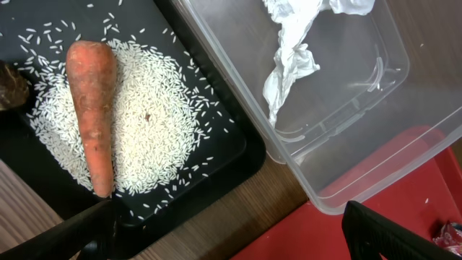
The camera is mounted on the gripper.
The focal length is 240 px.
If someone looks at a mirrored copy of this photo, which side, left or right, should they search for the red serving tray near (419, 202)?
a) left b) right
-> a
If air were blown at the black tray near (24, 154) from the outside inward toward the photo's middle, which way would the black tray near (24, 154) be pushed, left or right?
a) right b) left
-> a
If air were blown at the red serving tray near (419, 202) from the outside inward toward the photo's middle, which way would the red serving tray near (419, 202) be pushed, right or left?
a) left b) right
-> a
To centre the black tray near (24, 154) by extending the frame, which side should I extend, right or left?
a) right b) left
-> b
Scanning the photo from top to bottom, which of the white tissue near (294, 13) or the carrot near (90, 60) would you reach first?
a) the white tissue b) the carrot
-> a
